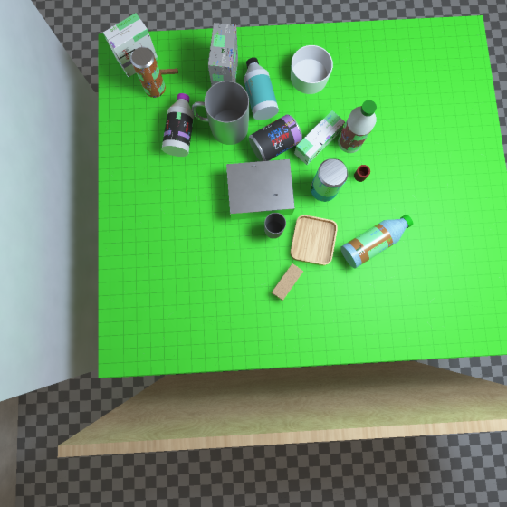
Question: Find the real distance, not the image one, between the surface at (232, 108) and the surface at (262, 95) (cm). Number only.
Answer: 8.9

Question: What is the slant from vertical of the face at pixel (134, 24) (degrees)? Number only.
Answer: 90

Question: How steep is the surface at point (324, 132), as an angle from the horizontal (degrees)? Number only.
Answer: 1

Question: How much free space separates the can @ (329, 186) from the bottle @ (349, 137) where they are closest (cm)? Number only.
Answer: 7.7

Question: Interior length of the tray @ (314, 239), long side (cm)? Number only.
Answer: 10.2

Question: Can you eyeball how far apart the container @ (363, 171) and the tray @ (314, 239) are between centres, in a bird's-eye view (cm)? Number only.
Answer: 20.2

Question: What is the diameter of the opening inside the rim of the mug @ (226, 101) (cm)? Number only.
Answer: 9.5

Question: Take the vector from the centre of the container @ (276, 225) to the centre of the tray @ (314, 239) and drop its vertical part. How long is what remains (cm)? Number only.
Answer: 9.8

